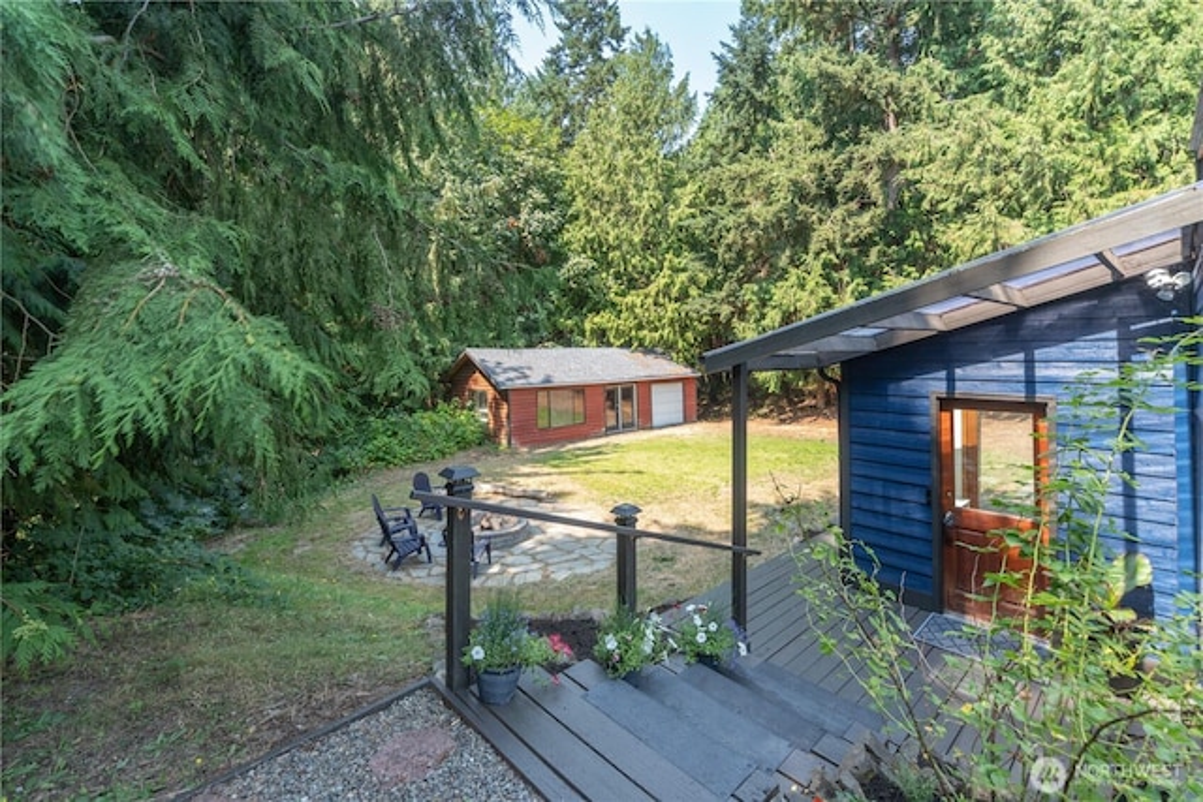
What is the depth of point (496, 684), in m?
2.947
